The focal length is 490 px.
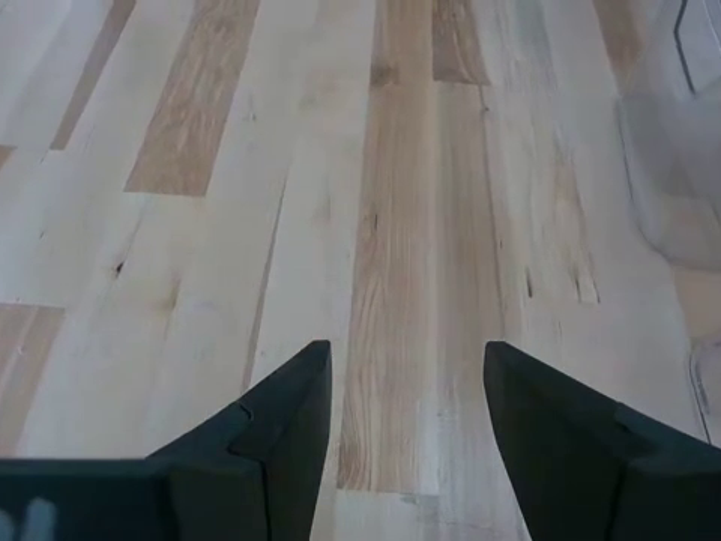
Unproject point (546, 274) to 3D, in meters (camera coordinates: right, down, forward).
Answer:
(0.101, 0.002, 0.264)

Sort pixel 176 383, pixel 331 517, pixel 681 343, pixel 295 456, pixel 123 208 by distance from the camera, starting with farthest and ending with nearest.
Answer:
pixel 123 208 > pixel 681 343 > pixel 176 383 > pixel 331 517 > pixel 295 456

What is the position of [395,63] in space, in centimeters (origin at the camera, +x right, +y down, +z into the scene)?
(2.5, -14.6, 34.5)

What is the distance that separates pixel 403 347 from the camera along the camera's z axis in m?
0.239

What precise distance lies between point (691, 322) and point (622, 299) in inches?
1.44

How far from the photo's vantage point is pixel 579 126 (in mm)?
323

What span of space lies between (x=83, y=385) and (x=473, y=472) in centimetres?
18.1

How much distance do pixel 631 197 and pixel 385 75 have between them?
179mm

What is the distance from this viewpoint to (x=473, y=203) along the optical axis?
11.27 inches

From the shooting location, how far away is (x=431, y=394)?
0.229 m

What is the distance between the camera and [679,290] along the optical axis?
10.38 inches

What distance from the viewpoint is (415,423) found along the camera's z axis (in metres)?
0.222

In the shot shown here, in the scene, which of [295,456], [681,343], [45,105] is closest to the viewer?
[295,456]

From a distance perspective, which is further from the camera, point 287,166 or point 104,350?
point 287,166

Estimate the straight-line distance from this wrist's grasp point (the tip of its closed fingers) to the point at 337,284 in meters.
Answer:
0.148

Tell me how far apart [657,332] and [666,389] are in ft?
0.100

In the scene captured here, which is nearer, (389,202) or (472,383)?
(472,383)

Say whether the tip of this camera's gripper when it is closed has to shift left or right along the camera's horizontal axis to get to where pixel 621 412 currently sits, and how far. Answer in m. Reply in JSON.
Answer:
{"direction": "right", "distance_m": 0.027}

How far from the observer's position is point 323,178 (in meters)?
0.290

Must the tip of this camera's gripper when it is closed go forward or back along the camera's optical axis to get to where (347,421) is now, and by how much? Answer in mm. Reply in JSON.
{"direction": "forward", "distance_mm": 111}

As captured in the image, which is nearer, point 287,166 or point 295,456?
point 295,456

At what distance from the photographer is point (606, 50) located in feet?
1.197

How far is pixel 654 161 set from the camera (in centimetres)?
31.0

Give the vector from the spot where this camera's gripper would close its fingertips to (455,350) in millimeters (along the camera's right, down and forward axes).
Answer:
(36, 20, 131)

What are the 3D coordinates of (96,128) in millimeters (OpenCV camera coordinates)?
(-163, -88, 300)

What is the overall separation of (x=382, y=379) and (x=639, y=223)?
182 mm

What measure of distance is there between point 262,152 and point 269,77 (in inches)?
2.69
